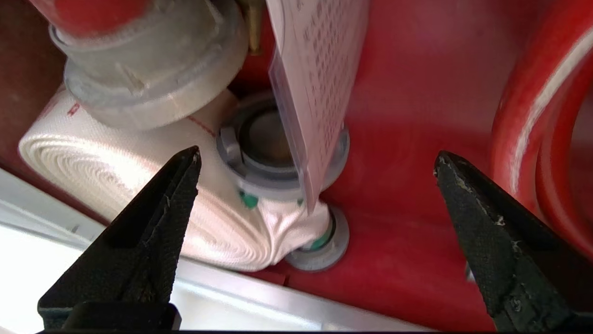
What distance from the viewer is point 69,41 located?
14.7cm

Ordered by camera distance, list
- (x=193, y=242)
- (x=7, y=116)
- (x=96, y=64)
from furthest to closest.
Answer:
(x=193, y=242), (x=7, y=116), (x=96, y=64)

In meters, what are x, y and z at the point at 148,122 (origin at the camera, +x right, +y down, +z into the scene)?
(-0.081, -0.024, 0.167)

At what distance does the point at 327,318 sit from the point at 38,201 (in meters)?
0.32

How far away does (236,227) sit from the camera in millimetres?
301

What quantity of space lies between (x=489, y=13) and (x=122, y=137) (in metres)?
0.25

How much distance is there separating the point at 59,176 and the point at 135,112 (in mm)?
172

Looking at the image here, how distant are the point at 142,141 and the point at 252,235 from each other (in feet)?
0.49

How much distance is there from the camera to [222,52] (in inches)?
6.38

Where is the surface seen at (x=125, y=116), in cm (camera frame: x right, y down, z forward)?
(-9.1, -2.7, 16.3)

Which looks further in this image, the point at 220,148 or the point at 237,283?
the point at 237,283

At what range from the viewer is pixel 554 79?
0.363 feet

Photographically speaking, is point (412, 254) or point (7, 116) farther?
point (412, 254)

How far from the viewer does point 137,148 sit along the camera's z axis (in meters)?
0.21

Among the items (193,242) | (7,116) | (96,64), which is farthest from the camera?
(193,242)

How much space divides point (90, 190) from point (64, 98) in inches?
4.36

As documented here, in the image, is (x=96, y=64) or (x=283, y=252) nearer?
(x=96, y=64)

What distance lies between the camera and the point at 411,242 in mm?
460

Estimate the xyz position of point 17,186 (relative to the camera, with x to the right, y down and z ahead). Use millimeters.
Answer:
(-243, 17, 265)

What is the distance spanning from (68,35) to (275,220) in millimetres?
220

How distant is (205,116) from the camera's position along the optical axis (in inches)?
9.94

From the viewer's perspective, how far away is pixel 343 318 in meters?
0.36

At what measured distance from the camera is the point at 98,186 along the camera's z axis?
0.951 ft
